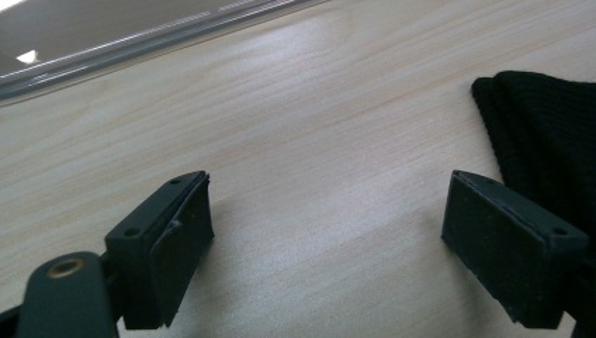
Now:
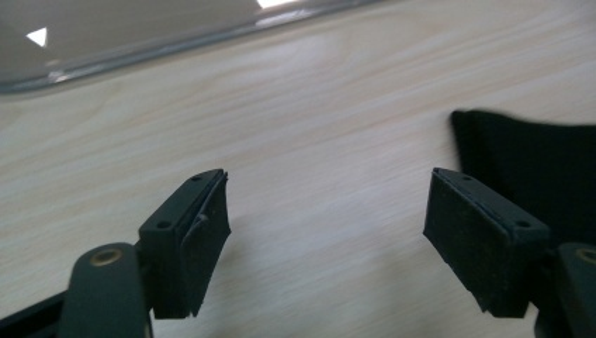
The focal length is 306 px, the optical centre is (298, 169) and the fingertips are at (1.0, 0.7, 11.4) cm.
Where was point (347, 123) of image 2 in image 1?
[359, 103]
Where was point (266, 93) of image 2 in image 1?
[266, 80]
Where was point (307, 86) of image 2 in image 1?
[310, 69]
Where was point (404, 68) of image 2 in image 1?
[415, 41]
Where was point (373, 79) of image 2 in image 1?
[382, 55]
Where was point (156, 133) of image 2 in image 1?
[148, 130]
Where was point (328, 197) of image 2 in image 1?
[344, 185]
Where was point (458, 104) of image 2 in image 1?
[481, 73]
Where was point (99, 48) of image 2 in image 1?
[83, 48]
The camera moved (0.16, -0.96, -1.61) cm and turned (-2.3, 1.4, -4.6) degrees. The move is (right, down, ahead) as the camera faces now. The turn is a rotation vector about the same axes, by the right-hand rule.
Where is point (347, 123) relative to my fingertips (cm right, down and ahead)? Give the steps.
Same point in image 1: (359, 103)
Lens distortion: small
Corrected for the turn = (359, 103) rotated by (2.3, -1.4, 4.6) degrees = (357, 95)
Shift in y = 95 - 123 = -28 px
Pixels from centre = 95 - 169 = -74 px
Depth = (focal length * move down - pixels from centre * move ahead) / shift = (306 * (-0.96) - (-74) * (-1.61)) / (-28) = (-293.76 - 119.14) / (-28) = -412.9 / (-28) = 14.7 cm
Right of the camera = (x - centre x) * depth / focal length = (347 - 298) * 14.7 / 306 = 2.4 cm
Down from the camera = (y - centre y) * depth / focal length = (123 - 169) * 14.7 / 306 = -2.2 cm
From the fingertips = (right, down, depth) - fingertips = (2.4, -2.2, 14.7) - (1.0, 0.7, 11.4) = (1.4, -2.9, 3.3) cm
Would the fingertips close on that exact spot? no
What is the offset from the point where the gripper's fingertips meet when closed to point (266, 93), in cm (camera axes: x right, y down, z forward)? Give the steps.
Same point in image 1: (266, 80)
Lens distortion: small
Corrected for the turn = (266, 80) rotated by (2.3, -1.4, 4.6) degrees = (266, 64)
Shift in y = 64 - 93 = -29 px
Pixels from centre = 64 - 169 = -105 px
Depth = (focal length * move down - pixels from centre * move ahead) / shift = (306 * (-0.96) - (-105) * (-1.61)) / (-29) = (-293.76 - 169.05) / (-29) = -462.81 / (-29) = 16.0 cm
Right of the camera = (x - centre x) * depth / focal length = (266 - 298) * 16.0 / 306 = -1.7 cm
Down from the camera = (y - centre y) * depth / focal length = (93 - 169) * 16.0 / 306 = -4.0 cm
From the fingertips = (right, down, depth) - fingertips = (-1.7, -4.0, 16.0) - (1.0, 0.7, 11.4) = (-2.7, -4.7, 4.6) cm
Would the fingertips close on that exact spot? no
